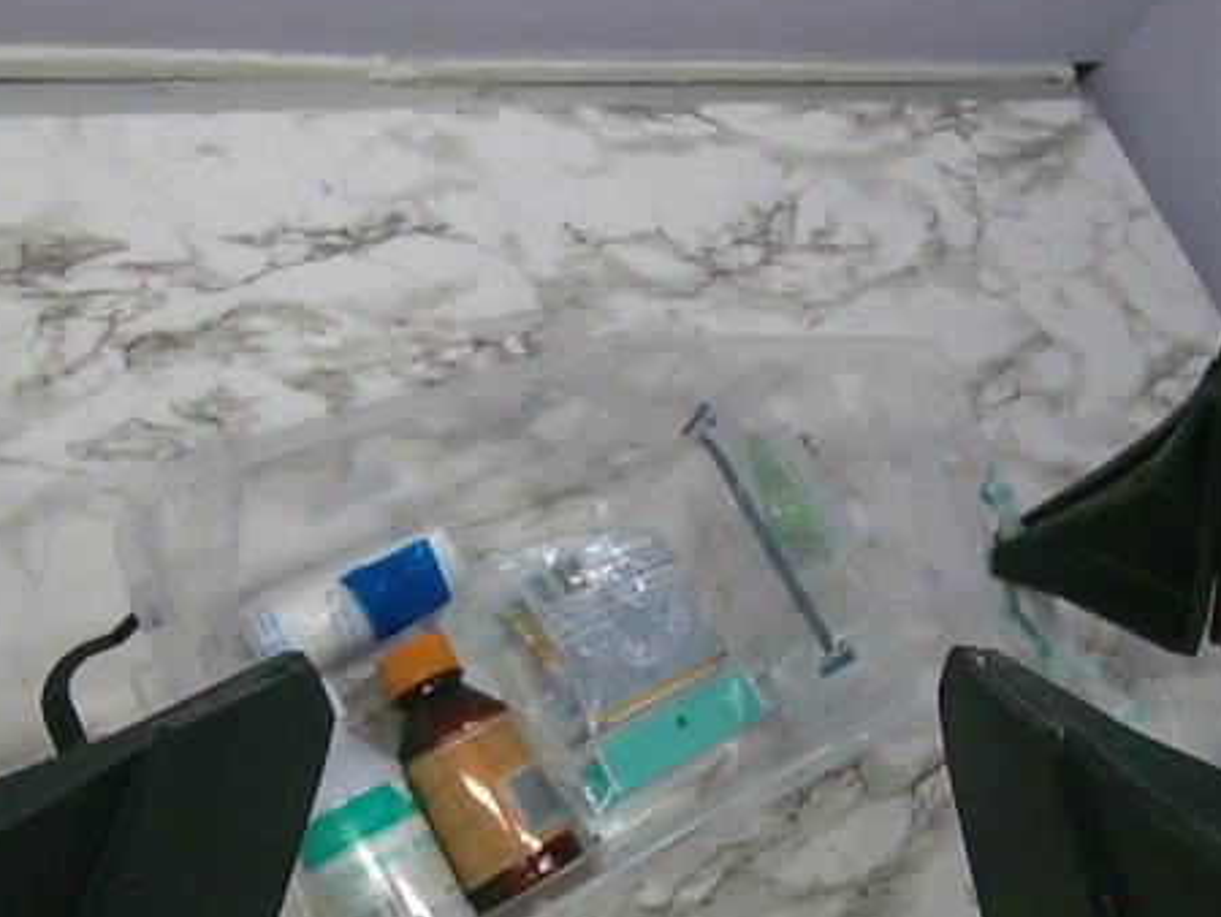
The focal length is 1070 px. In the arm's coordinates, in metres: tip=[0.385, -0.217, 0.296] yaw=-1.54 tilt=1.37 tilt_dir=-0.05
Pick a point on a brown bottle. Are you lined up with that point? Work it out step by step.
Brown bottle: pixel (495, 812)
Going straight down, the gripper lands at: (394, 914)
Error right in the image: about 0.030 m
Error up in the image: about 0.035 m
Image right, in the arm's axes = (cos(yaw), sin(yaw)) = (cos(-1.54), sin(-1.54)) = (0.031, -1.000)
Image up, in the arm's axes = (-sin(yaw), cos(yaw)) = (1.000, 0.031)
Move = error right * image right + error up * image up = 0.030 * (0.031, -1.000) + 0.035 * (1.000, 0.031) = (0.036, -0.029) m
New position = tip + move = (0.385, -0.217) + (0.036, -0.029) = (0.421, -0.246) m
Distance to move = sqrt(0.036^2 + (-0.029)^2) = 0.046 m
Lined up (within 0.02 m)? 0.046 >= 0.02, so no
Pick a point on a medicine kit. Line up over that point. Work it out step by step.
Medicine kit: pixel (614, 587)
Going straight down, the gripper lands at: (394, 914)
Error right in the image: about 0.070 m
Error up in the image: about 0.126 m
Image right, in the arm's axes = (cos(yaw), sin(yaw)) = (cos(-1.54), sin(-1.54)) = (0.031, -1.000)
Image up, in the arm's axes = (-sin(yaw), cos(yaw)) = (1.000, 0.031)
Move = error right * image right + error up * image up = 0.070 * (0.031, -1.000) + 0.126 * (1.000, 0.031) = (0.128, -0.066) m
New position = tip + move = (0.385, -0.217) + (0.128, -0.066) = (0.513, -0.283) m
Distance to move = sqrt(0.128^2 + (-0.066)^2) = 0.144 m
Lined up before the move (within 0.02 m)? 0.144 >= 0.02, so no
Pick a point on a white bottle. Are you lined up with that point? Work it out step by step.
White bottle: pixel (362, 600)
Going straight down, the gripper lands at: (394, 914)
Error right in the image: about -0.023 m
Error up in the image: about 0.111 m
Image right, in the arm's axes = (cos(yaw), sin(yaw)) = (cos(-1.54), sin(-1.54)) = (0.031, -1.000)
Image up, in the arm's axes = (-sin(yaw), cos(yaw)) = (1.000, 0.031)
Move = error right * image right + error up * image up = -0.023 * (0.031, -1.000) + 0.111 * (1.000, 0.031) = (0.110, 0.026) m
New position = tip + move = (0.385, -0.217) + (0.110, 0.026) = (0.495, -0.191) m
Distance to move = sqrt(0.110^2 + 0.026^2) = 0.113 m
Lined up (within 0.02 m)? 0.113 >= 0.02, so no
